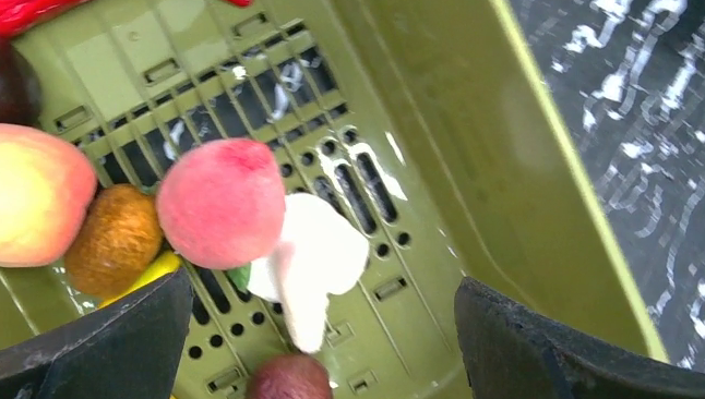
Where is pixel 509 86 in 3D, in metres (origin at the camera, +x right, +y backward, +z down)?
(0.060, -0.187, -0.043)

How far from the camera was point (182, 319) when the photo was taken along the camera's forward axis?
0.462 ft

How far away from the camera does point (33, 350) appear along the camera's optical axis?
8.3 cm

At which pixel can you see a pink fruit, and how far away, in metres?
[222,202], 0.231 metres

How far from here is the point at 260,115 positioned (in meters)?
0.30

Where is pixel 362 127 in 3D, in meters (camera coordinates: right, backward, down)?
(0.006, -0.313, -0.047)

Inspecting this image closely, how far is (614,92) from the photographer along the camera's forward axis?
360 mm

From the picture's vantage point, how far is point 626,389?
0.06 metres

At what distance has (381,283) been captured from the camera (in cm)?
31.6

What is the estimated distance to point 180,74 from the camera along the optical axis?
29.7cm

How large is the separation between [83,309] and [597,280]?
281mm

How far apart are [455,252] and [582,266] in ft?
0.41

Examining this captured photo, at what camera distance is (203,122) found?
0.30 meters

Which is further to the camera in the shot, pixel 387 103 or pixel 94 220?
pixel 387 103

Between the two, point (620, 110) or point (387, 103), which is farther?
point (620, 110)

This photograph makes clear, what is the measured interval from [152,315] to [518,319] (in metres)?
0.09

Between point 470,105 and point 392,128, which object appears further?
point 392,128

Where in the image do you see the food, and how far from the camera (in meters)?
(9, 193), 0.207 meters

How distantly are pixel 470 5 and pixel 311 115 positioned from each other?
0.14 meters
